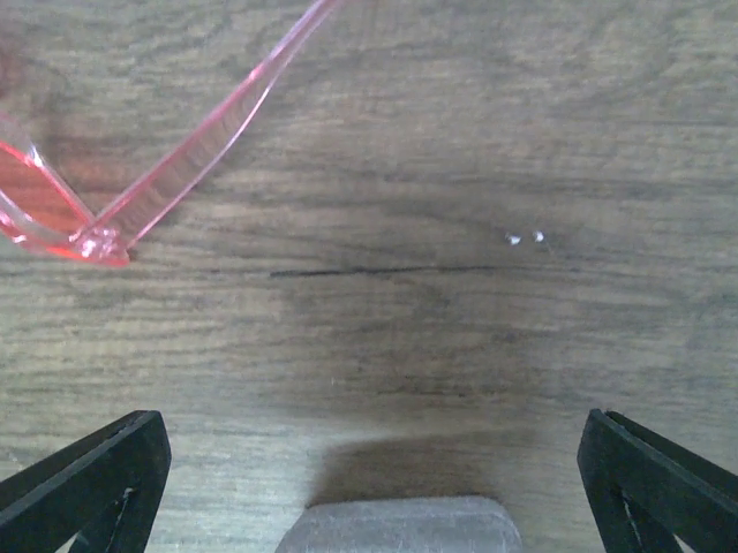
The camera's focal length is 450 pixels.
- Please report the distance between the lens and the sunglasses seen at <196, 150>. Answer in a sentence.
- Seen from the camera, the sunglasses seen at <196, 150> lies at a depth of 0.16 meters.
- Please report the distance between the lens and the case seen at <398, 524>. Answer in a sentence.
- Seen from the camera, the case seen at <398, 524> lies at a depth of 0.13 meters.
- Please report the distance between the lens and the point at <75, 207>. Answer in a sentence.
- Seen from the camera, the point at <75, 207> lies at a depth of 0.16 meters.
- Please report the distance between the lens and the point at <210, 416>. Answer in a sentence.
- Seen from the camera, the point at <210, 416> lies at a depth of 0.15 meters.
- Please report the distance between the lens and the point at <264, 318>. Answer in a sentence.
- Seen from the camera, the point at <264, 318> lies at a depth of 0.15 meters.
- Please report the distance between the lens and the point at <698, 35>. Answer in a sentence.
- Seen from the camera, the point at <698, 35> lies at a depth of 0.15 meters.
